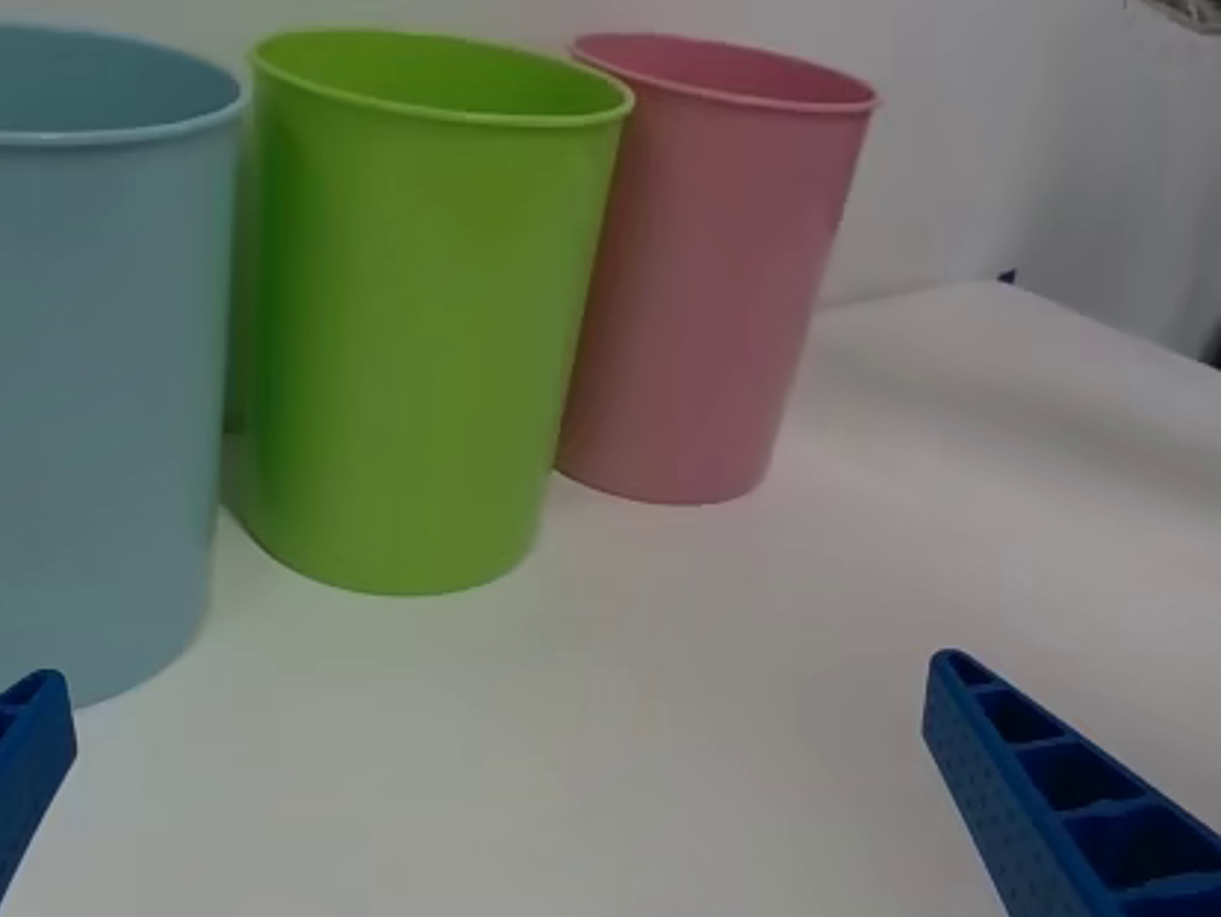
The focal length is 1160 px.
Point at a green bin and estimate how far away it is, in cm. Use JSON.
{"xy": [426, 308], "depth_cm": 45.9}
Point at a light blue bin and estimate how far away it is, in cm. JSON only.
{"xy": [13, 349], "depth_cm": 35.8}
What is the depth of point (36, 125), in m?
0.477
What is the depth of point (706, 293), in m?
0.569
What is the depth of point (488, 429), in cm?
49.2
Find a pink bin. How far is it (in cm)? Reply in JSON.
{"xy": [706, 260], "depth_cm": 56.1}
